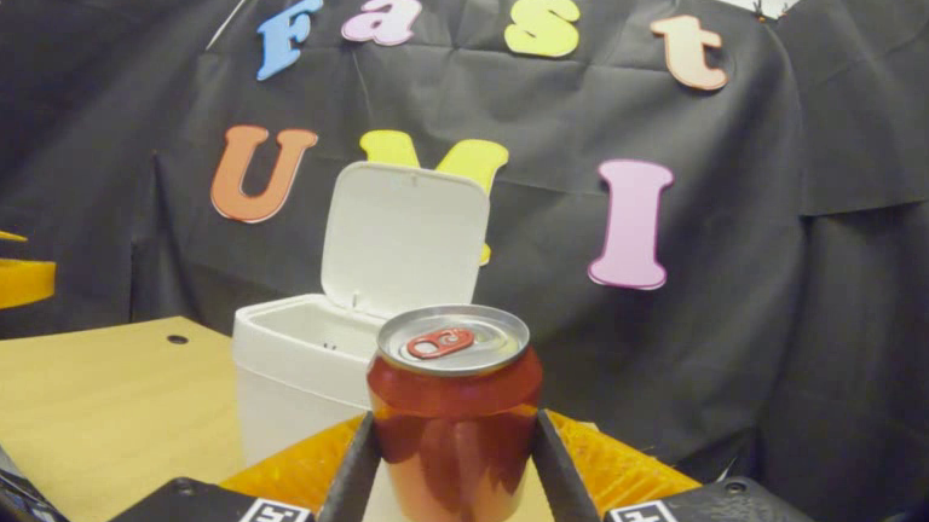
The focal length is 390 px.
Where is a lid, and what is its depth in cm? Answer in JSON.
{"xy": [408, 213], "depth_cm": 45.8}
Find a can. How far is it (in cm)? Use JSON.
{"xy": [456, 366], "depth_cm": 10.8}
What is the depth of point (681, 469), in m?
0.683
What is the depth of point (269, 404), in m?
0.281
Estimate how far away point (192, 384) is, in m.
0.578
